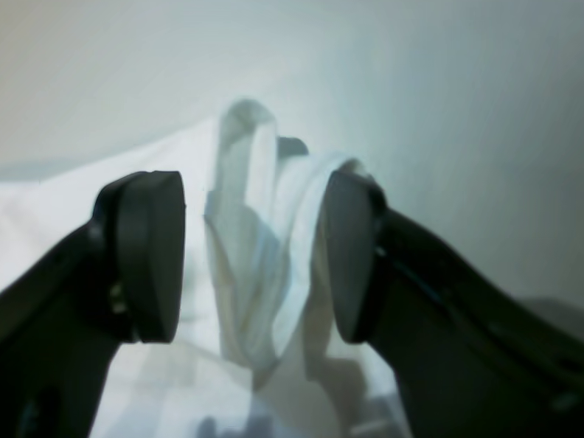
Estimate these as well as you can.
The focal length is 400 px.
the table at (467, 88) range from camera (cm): 18
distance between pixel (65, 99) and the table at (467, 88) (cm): 20
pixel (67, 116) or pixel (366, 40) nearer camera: pixel (366, 40)
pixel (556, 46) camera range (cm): 17
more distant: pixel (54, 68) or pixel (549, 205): pixel (54, 68)
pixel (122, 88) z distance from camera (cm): 20
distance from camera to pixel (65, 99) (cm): 21
